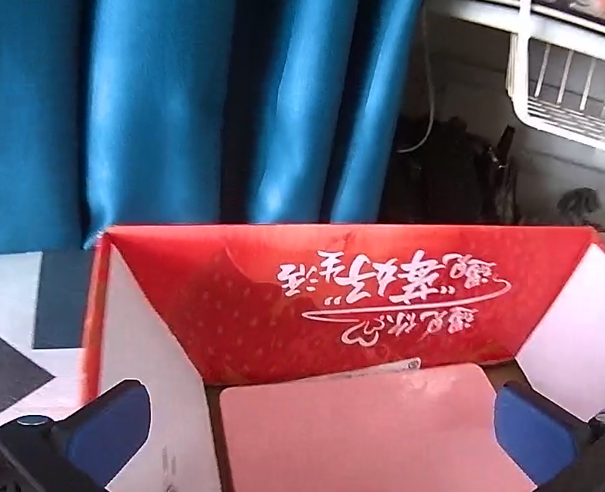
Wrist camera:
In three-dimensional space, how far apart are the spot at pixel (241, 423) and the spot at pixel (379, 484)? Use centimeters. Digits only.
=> 8.6
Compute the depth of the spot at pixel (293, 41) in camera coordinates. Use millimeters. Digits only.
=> 410
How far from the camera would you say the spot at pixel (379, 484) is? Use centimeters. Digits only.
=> 28.5
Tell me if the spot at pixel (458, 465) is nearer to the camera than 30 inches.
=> yep
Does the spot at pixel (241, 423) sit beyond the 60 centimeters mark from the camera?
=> nope
